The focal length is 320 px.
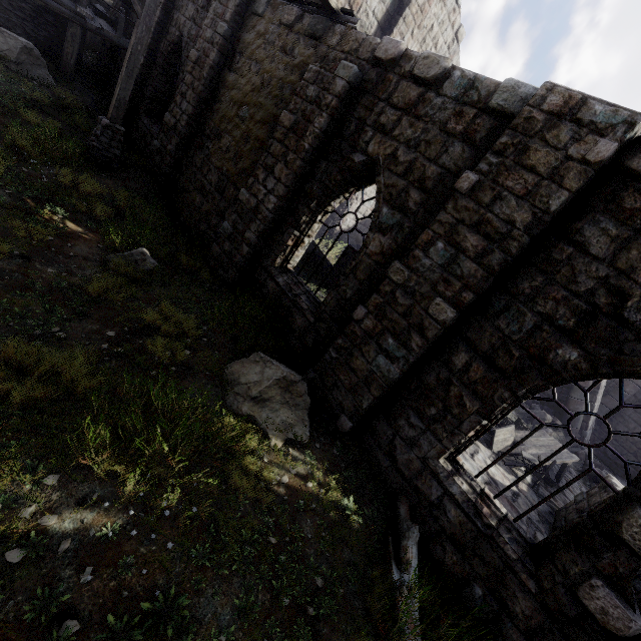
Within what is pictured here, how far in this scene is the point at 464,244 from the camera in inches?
189

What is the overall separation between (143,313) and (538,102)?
6.73 m

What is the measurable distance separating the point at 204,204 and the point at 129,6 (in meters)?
12.1

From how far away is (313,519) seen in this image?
4.33m

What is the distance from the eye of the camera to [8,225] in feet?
19.9

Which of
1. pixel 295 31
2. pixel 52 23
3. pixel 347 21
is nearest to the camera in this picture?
pixel 347 21

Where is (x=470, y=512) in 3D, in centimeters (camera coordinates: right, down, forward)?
(226, 289, 483)

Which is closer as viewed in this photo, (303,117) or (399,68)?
(399,68)

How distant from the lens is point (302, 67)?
7473 mm

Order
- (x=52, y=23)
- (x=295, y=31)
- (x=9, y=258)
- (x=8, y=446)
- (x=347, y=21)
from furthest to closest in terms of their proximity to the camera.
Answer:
1. (x=52, y=23)
2. (x=295, y=31)
3. (x=347, y=21)
4. (x=9, y=258)
5. (x=8, y=446)

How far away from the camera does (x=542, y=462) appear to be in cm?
463

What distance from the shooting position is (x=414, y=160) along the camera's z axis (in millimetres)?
5695

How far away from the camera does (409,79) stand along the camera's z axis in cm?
586

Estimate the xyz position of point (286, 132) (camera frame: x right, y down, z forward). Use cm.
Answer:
(-76, -423, 722)

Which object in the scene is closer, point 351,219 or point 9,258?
point 9,258

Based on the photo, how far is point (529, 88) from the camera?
15.1 feet

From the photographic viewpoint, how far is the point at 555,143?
4.19 m

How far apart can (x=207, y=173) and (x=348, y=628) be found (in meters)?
10.5

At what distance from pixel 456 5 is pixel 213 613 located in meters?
19.2

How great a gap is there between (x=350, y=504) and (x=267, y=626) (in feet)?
6.40

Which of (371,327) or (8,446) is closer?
(8,446)

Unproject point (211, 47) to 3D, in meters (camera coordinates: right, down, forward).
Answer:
(-3.14, -7.88, 9.25)

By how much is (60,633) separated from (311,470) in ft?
10.2
